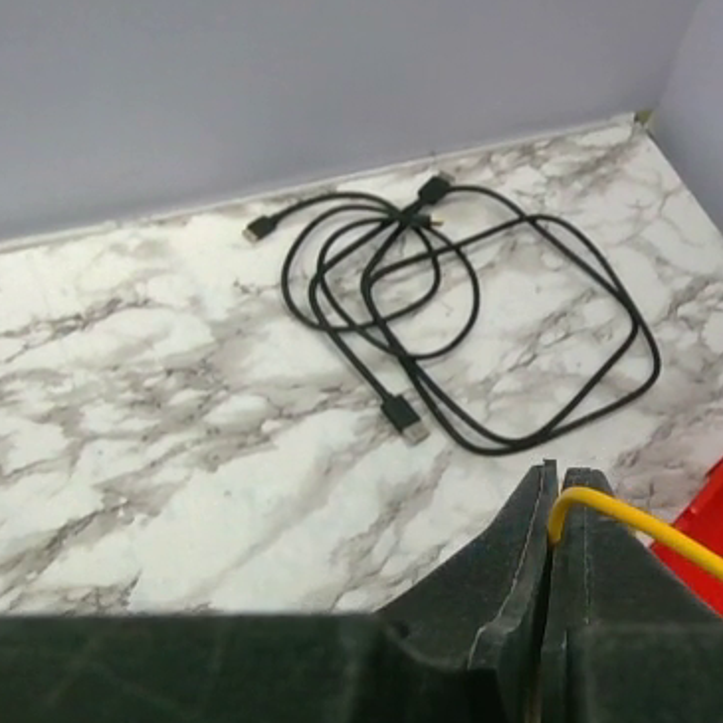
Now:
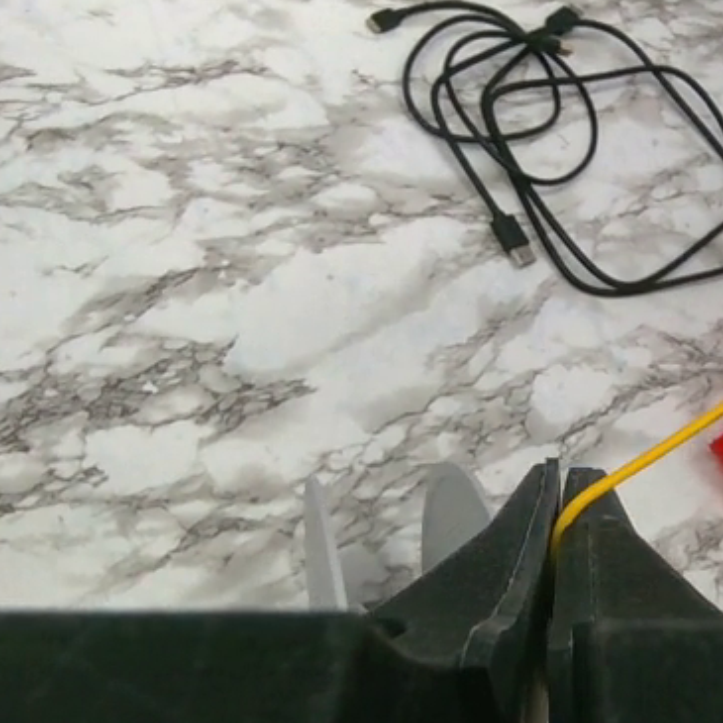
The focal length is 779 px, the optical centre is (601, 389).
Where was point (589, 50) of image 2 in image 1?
[463, 212]
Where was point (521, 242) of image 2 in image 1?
[413, 419]
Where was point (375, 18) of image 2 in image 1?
[251, 228]
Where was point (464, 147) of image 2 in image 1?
[346, 337]
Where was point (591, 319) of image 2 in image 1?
[490, 481]
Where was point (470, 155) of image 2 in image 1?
[353, 343]
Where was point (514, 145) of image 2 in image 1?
[396, 324]
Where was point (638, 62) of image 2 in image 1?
[513, 215]
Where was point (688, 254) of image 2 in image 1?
[582, 394]
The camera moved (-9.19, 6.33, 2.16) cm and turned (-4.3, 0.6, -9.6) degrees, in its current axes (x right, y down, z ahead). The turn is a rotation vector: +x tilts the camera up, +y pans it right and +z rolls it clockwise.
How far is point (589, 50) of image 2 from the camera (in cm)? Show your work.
Same point in image 1: (463, 212)
Lens distortion: small
Without the rotation = (463, 212) rotated by (4.3, -0.6, 9.6) degrees = (489, 127)
Shift in x = 489 - 589 = -100 px
Pixels from centre = 489 - 601 = -112 px
Depth = (focal length * move right - pixels from centre * move ahead) / shift = (779 * (-9.19) - (-112) * 2.16) / (-100) = (-7159.01 - (-241.92)) / (-100) = -6917.09 / (-100) = 69.2 cm
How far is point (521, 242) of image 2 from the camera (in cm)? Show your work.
Same point in image 1: (413, 419)
Lens distortion: small
Without the rotation = (413, 419) rotated by (4.3, -0.6, 9.6) degrees = (407, 328)
Shift in x = 407 - 521 = -114 px
Pixels from centre = 407 - 601 = -194 px
Depth = (focal length * move right - pixels from centre * move ahead) / shift = (779 * (-9.19) - (-194) * 2.16) / (-114) = (-7159.01 - (-419.04)) / (-114) = -6739.97 / (-114) = 59.1 cm
